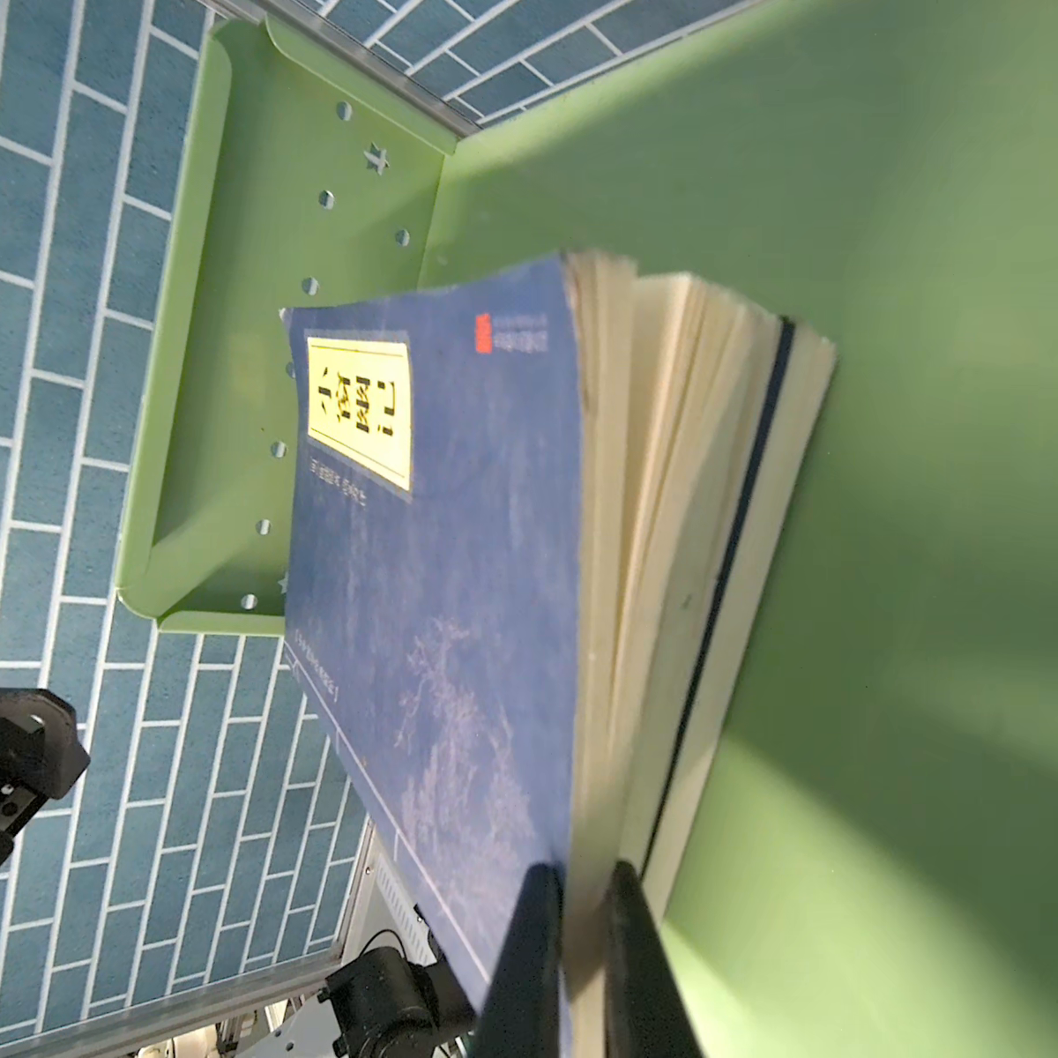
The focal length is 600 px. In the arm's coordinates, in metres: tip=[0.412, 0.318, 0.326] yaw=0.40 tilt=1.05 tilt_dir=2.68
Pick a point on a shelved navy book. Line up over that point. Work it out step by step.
Shelved navy book: pixel (555, 424)
Spot straight below the gripper: (687, 864)
Error right in the image ≈ 0.016 m, after correcting for the viewing angle (in raw pixels, the point is left of the landing spot)
Error up in the image ≈ 0.065 m
Image right, in the arm's axes = (cos(yaw), sin(yaw)) = (cos(0.40), sin(0.40)) = (0.921, 0.389)
Image up, in the arm's axes = (-sin(yaw), cos(yaw)) = (-0.389, 0.921)
Move = error right * image right + error up * image up = 0.016 * (0.921, 0.389) + 0.065 * (-0.389, 0.921) = (-0.011, 0.066) m
New position = tip + move = (0.412, 0.318) + (-0.011, 0.066) = (0.401, 0.384) m
Distance to move = sqrt((-0.011)^2 + 0.066^2) = 0.067 m
Lined up already (within 0.02 m)? 0.067 >= 0.02, so no
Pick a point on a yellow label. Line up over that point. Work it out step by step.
Yellow label: pixel (356, 372)
Spot straight below the gripper: (687, 864)
Error right in the image ≈ -0.073 m
Error up in the image ≈ 0.112 m
Image right, in the arm's axes = (cos(yaw), sin(yaw)) = (cos(0.40), sin(0.40)) = (0.921, 0.389)
Image up, in the arm's axes = (-sin(yaw), cos(yaw)) = (-0.389, 0.921)
Move = error right * image right + error up * image up = -0.073 * (0.921, 0.389) + 0.112 * (-0.389, 0.921) = (-0.111, 0.075) m
New position = tip + move = (0.412, 0.318) + (-0.111, 0.075) = (0.301, 0.393) m
Distance to move = sqrt((-0.111)^2 + 0.075^2) = 0.134 m
Lined up already (within 0.02 m)? 0.134 >= 0.02, so no
